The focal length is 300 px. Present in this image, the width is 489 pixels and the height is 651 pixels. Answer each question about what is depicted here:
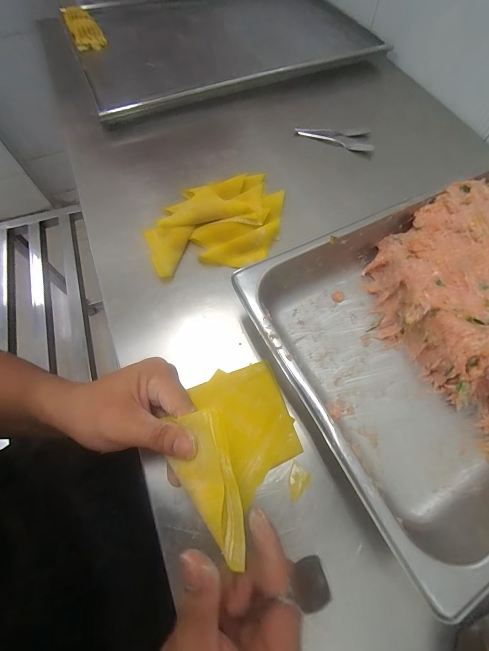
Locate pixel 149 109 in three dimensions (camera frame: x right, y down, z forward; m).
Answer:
(-0.158, -0.370, 0.507)

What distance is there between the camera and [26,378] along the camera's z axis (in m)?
0.294

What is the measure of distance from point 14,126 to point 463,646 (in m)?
1.593

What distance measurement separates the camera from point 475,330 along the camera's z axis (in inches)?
11.37

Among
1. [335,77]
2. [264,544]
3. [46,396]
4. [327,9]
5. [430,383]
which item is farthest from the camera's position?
[327,9]

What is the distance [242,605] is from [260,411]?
0.514 ft

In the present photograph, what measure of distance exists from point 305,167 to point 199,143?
0.698 feet

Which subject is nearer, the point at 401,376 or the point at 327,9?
the point at 401,376

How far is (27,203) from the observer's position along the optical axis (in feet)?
4.287

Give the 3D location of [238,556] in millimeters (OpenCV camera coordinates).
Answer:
(-2, 139, 187)

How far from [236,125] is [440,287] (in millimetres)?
488

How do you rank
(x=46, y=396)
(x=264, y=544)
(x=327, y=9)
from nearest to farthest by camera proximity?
1. (x=264, y=544)
2. (x=46, y=396)
3. (x=327, y=9)

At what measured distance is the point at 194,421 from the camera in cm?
21.1

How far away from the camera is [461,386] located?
303mm

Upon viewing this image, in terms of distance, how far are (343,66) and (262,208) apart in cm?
43.6

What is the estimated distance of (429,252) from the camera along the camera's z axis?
1.085 ft

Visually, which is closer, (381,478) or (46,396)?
(46,396)

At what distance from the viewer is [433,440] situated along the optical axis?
305 millimetres

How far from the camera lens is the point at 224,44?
706mm

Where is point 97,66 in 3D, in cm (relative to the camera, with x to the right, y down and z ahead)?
(-31.4, -56.3, 64.7)

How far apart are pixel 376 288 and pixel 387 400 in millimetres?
140

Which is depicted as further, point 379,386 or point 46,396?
point 379,386

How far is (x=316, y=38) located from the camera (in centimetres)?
74.6
